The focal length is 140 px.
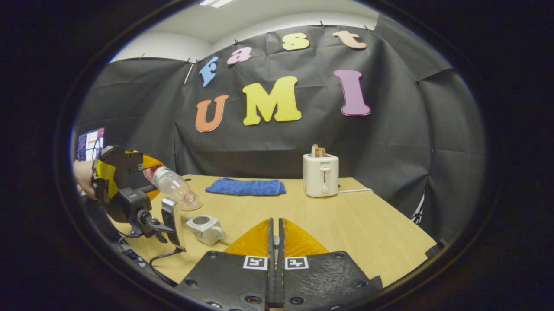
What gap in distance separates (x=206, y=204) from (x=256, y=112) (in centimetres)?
63.4

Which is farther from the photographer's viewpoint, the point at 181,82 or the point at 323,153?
the point at 181,82

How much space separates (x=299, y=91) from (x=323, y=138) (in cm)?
32.1

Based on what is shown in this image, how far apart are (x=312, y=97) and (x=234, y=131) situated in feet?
1.721

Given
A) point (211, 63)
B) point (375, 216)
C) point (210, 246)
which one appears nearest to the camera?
point (210, 246)

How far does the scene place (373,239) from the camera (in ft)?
0.633

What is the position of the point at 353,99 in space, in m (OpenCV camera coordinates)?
(0.360, -0.328, 0.535)

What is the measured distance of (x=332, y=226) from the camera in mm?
282

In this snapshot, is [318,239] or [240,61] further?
[240,61]

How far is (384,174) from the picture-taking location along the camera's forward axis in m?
0.549

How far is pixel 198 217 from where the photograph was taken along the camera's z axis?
23.7cm

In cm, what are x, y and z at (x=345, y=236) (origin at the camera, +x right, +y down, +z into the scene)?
(14.8, 19.5, 23.3)

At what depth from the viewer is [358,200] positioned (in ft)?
1.353

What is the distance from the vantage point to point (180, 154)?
3.240 feet

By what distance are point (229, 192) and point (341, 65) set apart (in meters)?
0.941

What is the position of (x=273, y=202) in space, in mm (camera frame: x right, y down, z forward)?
(-19, 177, 469)

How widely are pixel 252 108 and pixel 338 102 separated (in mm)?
499

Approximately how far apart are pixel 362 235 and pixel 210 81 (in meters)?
1.409

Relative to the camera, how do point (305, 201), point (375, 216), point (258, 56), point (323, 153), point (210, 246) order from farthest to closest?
point (258, 56) → point (323, 153) → point (305, 201) → point (375, 216) → point (210, 246)

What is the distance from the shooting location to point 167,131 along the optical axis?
2.990 feet

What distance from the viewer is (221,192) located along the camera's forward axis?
546 mm

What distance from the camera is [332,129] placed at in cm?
62.9

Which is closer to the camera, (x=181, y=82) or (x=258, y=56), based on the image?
(x=258, y=56)
